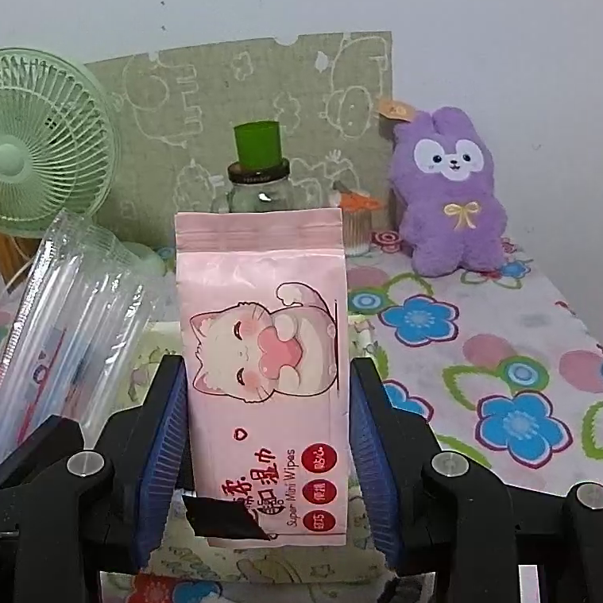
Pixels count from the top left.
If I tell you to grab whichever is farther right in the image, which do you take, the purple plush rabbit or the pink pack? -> the purple plush rabbit
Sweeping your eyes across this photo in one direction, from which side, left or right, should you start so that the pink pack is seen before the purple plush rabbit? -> left
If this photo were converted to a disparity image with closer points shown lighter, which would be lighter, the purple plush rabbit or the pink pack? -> the pink pack
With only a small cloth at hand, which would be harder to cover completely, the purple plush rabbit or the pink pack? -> the purple plush rabbit
